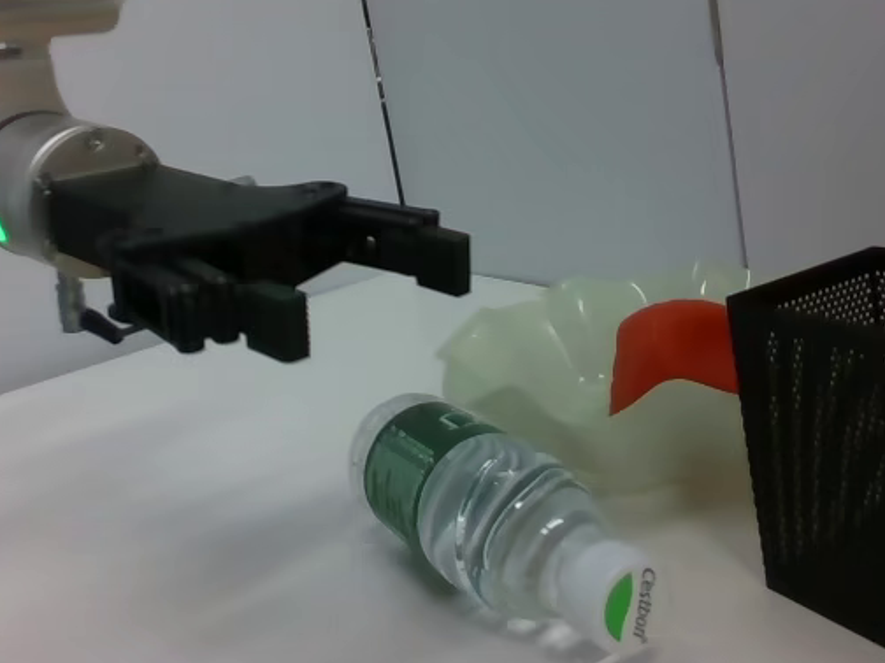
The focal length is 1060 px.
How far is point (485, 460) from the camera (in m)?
0.396
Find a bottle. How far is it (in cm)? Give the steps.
Position in the image: (499, 520)
Endpoints: (453, 588), (562, 465)
Size in the image = sqrt((562 - 453)**2 + (588 - 465)**2) = 164 px
True size ~ 6.1 cm
Depth = focal length * true size / size in the image = 1060 * 6.1 / 164 = 39.4 cm
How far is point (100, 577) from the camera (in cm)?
48.9
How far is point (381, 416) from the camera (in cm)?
46.7
